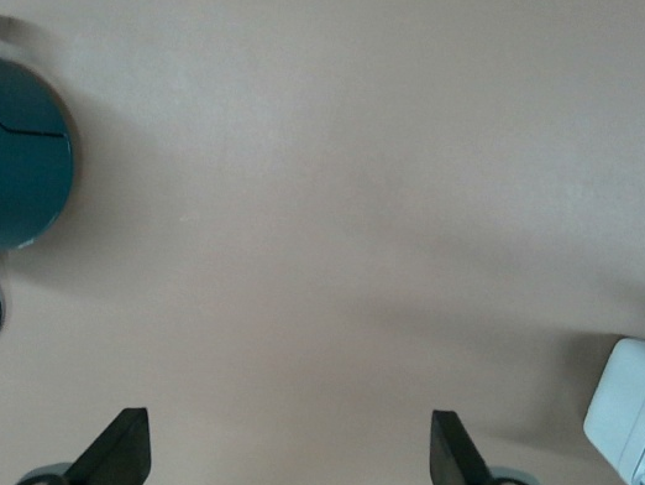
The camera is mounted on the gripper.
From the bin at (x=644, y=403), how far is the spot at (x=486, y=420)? 18.2 cm
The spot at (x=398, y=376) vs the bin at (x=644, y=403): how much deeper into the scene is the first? 10.4 cm
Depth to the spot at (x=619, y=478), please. 62.3 cm
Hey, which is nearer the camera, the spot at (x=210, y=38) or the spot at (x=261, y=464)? the spot at (x=210, y=38)
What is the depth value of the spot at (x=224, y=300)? 60.1 cm
